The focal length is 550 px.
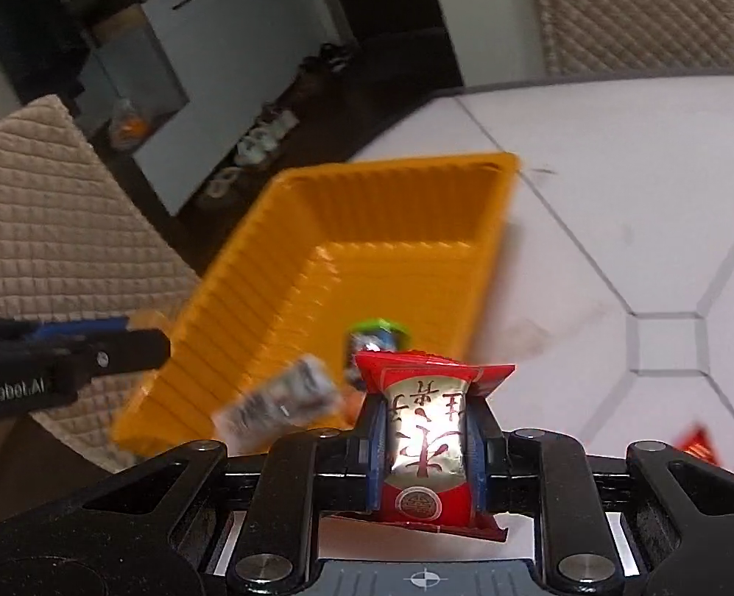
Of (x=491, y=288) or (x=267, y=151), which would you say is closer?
(x=491, y=288)

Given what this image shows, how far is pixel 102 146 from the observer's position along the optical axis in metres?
2.047

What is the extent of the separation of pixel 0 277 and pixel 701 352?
94.4 cm

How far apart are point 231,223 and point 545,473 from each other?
2172 millimetres

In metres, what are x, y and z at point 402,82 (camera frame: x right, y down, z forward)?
(0.158, -1.051, 2.536)

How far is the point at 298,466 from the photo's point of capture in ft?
0.286

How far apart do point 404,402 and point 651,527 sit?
71 millimetres

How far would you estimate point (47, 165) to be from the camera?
0.819 meters

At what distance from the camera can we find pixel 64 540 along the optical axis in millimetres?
59

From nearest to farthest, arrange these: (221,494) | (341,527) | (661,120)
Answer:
(221,494) < (341,527) < (661,120)

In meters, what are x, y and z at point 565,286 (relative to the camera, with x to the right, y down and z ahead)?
(0.137, -0.007, 0.366)

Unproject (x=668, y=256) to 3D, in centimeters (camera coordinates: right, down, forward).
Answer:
(21.2, -2.8, 34.7)

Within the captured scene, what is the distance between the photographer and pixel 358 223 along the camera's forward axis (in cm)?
46.5

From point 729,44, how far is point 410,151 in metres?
0.842

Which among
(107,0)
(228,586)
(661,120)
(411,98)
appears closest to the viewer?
(228,586)

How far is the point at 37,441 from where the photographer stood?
1.710 meters

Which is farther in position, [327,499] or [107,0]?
[107,0]

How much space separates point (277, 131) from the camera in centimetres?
249.2

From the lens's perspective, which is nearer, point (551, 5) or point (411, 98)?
point (551, 5)

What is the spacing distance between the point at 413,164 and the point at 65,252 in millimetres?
723

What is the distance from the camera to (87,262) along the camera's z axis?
0.895 metres

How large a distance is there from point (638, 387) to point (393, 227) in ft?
0.779

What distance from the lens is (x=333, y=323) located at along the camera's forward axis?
1.382 ft
